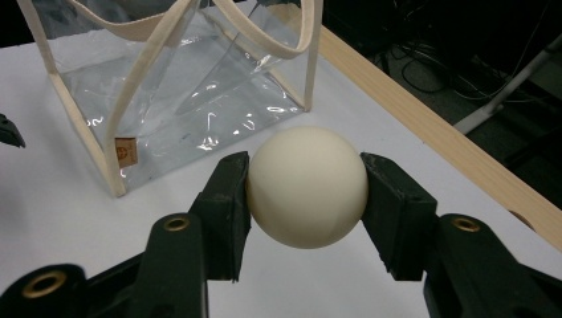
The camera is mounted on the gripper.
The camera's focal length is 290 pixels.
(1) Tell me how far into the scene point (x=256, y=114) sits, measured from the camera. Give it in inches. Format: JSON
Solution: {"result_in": 14.4}
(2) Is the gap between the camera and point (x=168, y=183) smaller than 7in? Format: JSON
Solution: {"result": false}
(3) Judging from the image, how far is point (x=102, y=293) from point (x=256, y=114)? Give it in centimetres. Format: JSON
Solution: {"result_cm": 31.8}
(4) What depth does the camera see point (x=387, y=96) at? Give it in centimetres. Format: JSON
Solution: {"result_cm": 46.2}
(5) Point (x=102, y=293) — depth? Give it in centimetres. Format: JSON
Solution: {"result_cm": 6.0}
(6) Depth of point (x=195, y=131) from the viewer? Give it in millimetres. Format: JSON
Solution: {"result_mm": 335}
